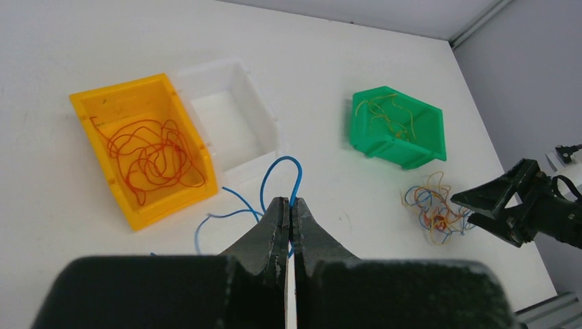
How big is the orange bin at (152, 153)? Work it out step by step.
True span ≈ 17.8 cm
Edge pixels: (119, 84), (177, 209)
Span in the image = √((177 − 119)² + (209 − 84)²) = 138 px
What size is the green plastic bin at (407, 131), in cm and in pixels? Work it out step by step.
True span ≈ 18.7 cm
Edge pixels: (352, 112), (445, 146)
Span in the image = √((445 − 352)² + (146 − 112)²) = 99 px
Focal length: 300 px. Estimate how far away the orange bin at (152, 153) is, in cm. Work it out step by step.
Distance from the camera = focal length × true span ÷ span in the image = 300 × 17.8 ÷ 138 = 38.7 cm
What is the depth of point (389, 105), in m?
0.602
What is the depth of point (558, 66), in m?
0.667
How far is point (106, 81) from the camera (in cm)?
45.6
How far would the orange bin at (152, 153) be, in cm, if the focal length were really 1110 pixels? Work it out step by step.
Distance from the camera = focal length × true span ÷ span in the image = 1110 × 17.8 ÷ 138 = 143.2 cm
